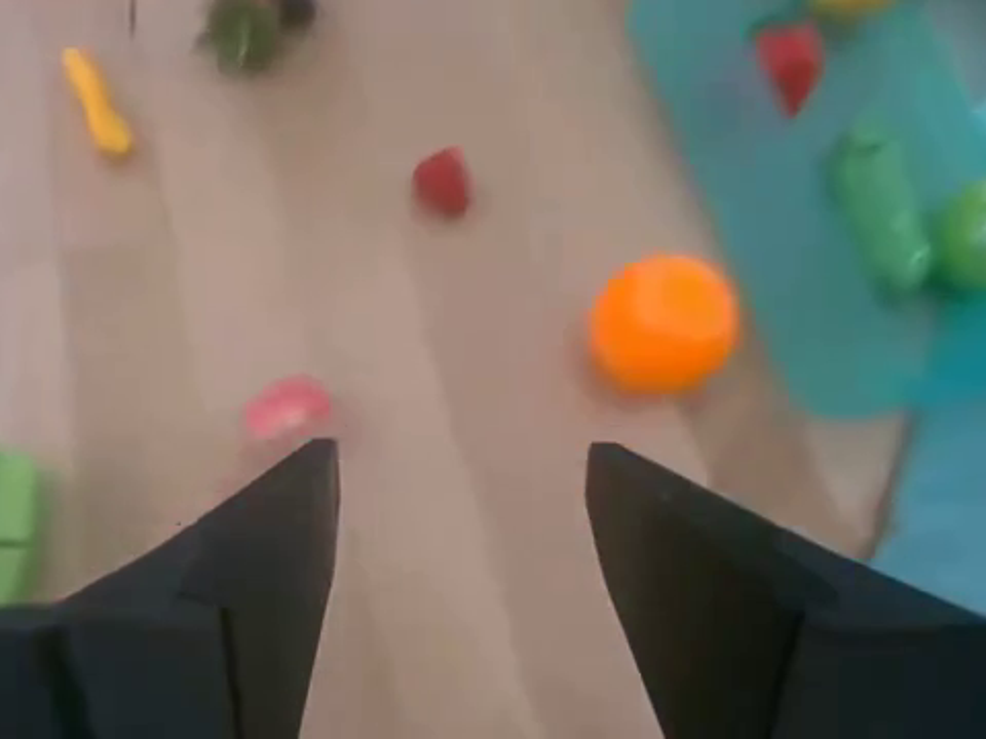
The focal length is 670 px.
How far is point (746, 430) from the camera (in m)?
0.272
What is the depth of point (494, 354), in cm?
27.6
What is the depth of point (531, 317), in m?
0.283
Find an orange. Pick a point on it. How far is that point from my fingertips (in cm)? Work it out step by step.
Where the fingertips would meet: pixel (474, 479), depth ≈ 10.9 cm
Orange: pixel (664, 321), depth ≈ 23.9 cm
Ahead = object depth - fingertip depth = 23.9 - 10.9 = 13.0 cm
Right of the fingertips ≈ 8.1 cm
Down from the fingertips ≈ -3.5 cm
Total distance = sqrt(ahead^2 + right^2 + down^2) = sqrt(13.0^2 + 8.1^2 + (-3.5)^2) = 15.7 cm
